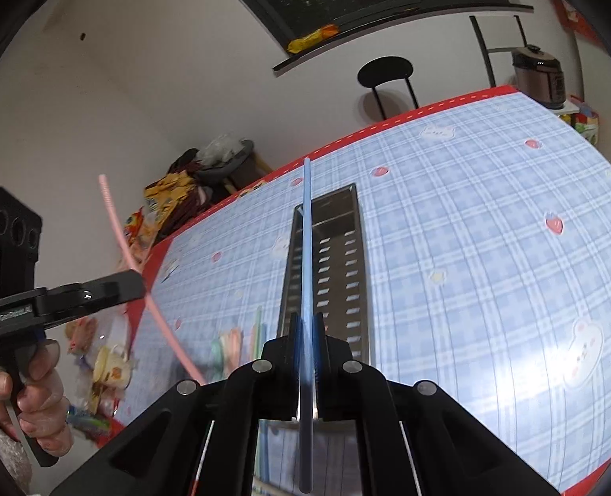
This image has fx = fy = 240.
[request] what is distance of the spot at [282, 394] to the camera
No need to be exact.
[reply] about 7cm
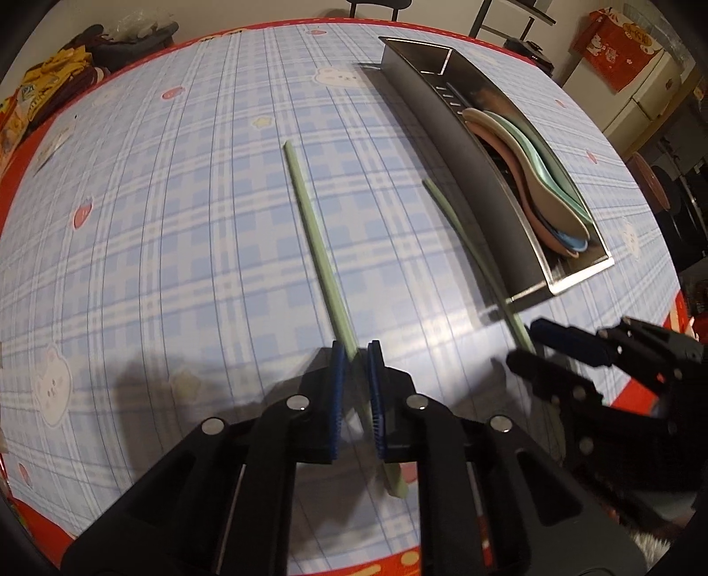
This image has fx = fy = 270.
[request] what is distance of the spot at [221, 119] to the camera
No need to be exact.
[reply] about 18cm
